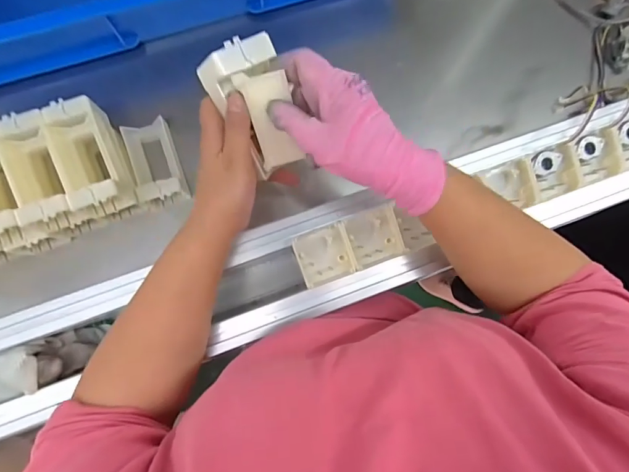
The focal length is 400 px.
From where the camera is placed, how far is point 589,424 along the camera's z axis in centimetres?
19.1

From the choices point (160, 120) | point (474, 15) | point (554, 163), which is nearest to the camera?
point (554, 163)

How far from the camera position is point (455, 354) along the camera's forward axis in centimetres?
24.6

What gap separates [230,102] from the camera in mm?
317

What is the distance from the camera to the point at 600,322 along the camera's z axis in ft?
0.82

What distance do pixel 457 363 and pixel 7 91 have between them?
0.62 meters

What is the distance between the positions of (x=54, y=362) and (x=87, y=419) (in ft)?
0.49

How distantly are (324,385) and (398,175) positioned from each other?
6.32 inches

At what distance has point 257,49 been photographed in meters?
0.31

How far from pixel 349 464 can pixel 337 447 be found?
0.44 inches

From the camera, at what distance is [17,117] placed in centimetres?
44.1

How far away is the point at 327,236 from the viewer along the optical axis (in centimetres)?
39.3

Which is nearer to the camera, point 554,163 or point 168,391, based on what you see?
point 168,391

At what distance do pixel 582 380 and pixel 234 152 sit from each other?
0.27 m

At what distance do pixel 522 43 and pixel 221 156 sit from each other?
60.6 cm

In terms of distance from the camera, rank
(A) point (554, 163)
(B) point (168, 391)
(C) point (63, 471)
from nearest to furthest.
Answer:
(C) point (63, 471), (B) point (168, 391), (A) point (554, 163)

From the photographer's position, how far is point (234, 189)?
0.32m

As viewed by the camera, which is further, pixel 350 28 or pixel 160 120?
pixel 350 28

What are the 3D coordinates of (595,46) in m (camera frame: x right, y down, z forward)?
(0.413, -0.277, 0.596)

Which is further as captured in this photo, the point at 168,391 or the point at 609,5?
the point at 609,5

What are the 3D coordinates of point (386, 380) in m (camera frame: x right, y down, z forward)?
(0.045, 0.089, 0.242)

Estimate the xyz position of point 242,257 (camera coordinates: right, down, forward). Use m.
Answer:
(-0.069, 0.022, 0.396)

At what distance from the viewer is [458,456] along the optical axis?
0.20 metres
